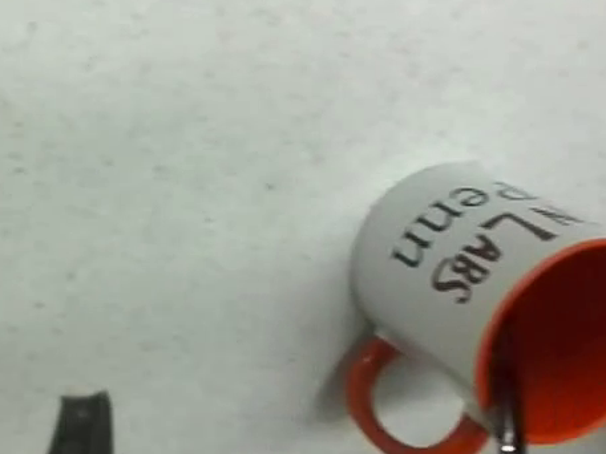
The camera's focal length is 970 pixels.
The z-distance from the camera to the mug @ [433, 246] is 15in.
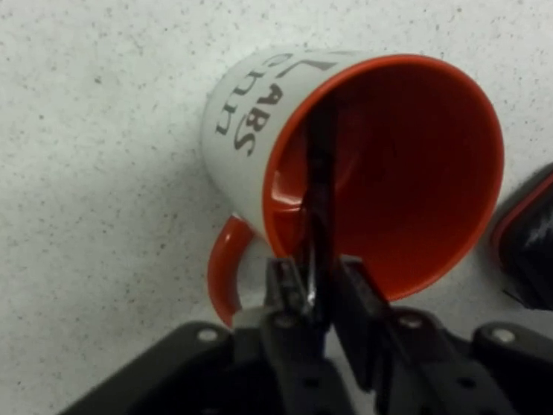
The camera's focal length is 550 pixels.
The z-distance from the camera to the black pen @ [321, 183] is 8in.
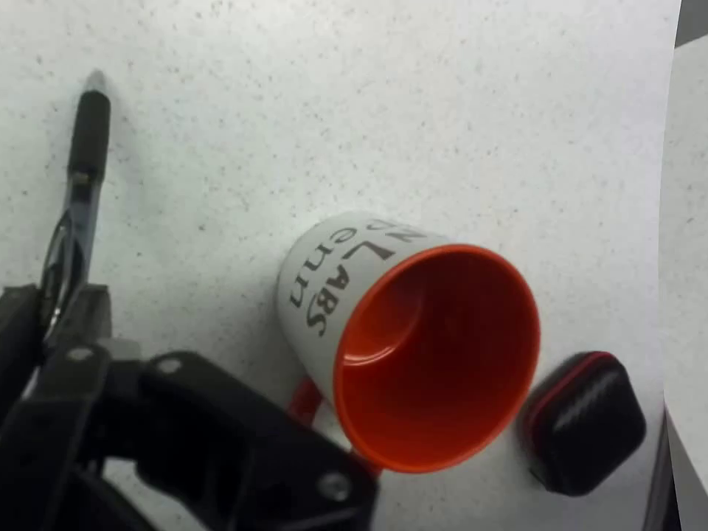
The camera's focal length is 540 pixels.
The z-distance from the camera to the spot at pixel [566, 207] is 10in.
